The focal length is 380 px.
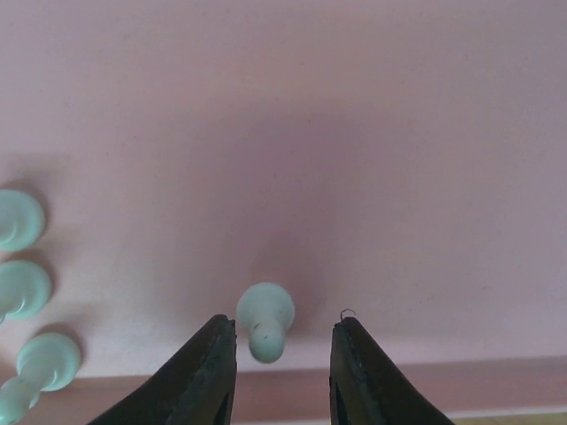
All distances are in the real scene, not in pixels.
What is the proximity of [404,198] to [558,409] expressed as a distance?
0.074m

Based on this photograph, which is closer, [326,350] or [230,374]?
[230,374]

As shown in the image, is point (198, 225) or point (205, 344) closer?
point (205, 344)

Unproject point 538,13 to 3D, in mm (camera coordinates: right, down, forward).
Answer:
(67, -52, 98)

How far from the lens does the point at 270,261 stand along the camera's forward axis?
106 mm

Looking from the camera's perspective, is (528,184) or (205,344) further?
(528,184)

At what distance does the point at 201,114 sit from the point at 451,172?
7.0cm

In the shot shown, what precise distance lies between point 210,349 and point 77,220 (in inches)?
2.22

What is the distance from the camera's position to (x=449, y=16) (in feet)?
0.317

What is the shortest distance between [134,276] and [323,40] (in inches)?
3.16

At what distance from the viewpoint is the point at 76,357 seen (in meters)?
0.105

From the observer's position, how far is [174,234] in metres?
0.103

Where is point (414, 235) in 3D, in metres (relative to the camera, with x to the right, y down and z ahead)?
(0.037, 0.006, 0.107)

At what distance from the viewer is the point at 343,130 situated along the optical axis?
10.0cm

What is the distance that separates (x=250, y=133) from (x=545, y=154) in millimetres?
82

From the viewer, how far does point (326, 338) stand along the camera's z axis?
11.2cm

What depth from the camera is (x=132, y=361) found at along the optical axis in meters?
0.109

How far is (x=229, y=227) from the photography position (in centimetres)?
10.3

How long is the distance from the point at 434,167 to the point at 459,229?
2.0 cm

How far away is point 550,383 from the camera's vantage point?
0.113 meters

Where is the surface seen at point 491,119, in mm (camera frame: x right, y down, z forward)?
(57, -25, 102)
